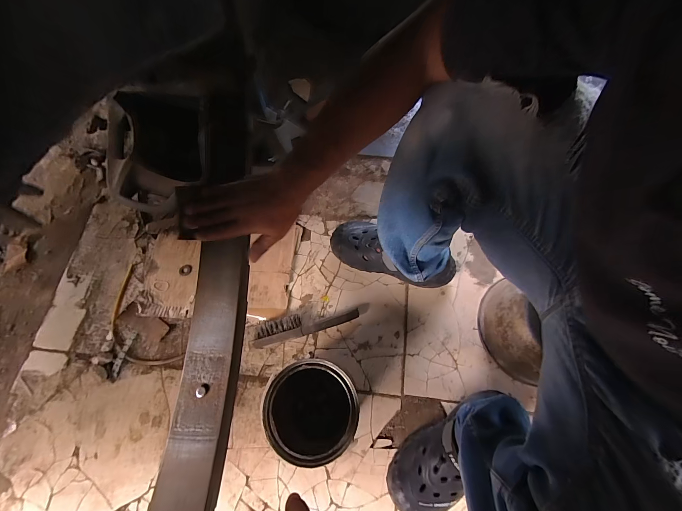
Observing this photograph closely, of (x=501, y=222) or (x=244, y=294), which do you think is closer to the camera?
(x=501, y=222)

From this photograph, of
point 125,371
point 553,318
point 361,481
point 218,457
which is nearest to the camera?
point 218,457

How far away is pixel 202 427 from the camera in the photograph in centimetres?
35.1

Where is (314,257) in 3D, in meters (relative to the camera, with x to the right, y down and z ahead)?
(-0.066, 0.004, 0.705)

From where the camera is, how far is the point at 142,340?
2.055 feet

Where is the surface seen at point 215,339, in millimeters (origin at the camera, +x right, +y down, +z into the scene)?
(-170, 113, 390)

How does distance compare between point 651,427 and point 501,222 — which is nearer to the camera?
point 651,427

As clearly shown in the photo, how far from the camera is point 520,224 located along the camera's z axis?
1.121ft

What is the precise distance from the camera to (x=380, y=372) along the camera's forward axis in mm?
608

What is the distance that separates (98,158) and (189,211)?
0.58 metres

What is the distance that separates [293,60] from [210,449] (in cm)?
121.8

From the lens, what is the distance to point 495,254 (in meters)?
0.42

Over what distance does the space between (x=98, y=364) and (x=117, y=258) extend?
0.774ft

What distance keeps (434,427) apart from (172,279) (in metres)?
0.65

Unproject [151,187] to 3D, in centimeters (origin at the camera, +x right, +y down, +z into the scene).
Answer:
(-46.4, -16.7, 70.1)

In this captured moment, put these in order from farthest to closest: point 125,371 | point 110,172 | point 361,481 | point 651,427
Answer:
point 110,172
point 125,371
point 361,481
point 651,427

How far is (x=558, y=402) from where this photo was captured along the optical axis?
1.058 ft

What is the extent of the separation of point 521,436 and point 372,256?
0.39m

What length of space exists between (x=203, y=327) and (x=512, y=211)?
0.42 meters

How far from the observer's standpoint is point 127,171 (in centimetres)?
65.9

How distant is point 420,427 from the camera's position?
0.58 meters

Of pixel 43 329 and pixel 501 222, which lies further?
pixel 43 329

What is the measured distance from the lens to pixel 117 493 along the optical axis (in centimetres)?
53.7
